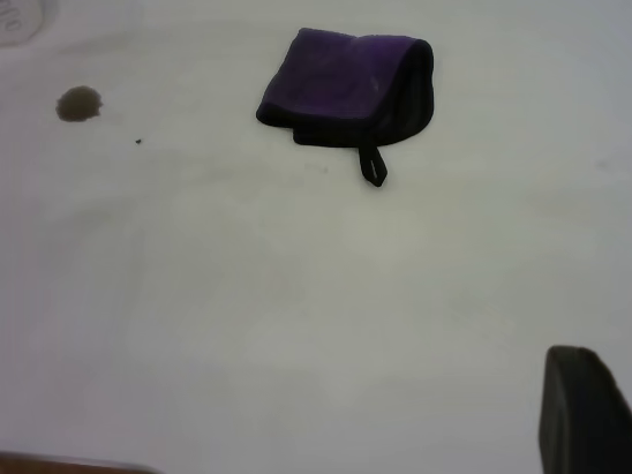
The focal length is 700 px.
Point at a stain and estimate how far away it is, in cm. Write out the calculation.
Location: (81, 104)
Edges: (58, 104), (102, 104)
Size in pixels = 102 - 58 = 44 px
Physical size ~ 3.6 cm
Depth = focal length * physical size / size in pixels = 700 * 3.6 / 44 = 57.3 cm
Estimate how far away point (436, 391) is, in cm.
46.5
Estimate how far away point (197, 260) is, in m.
0.514
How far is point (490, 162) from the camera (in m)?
0.556
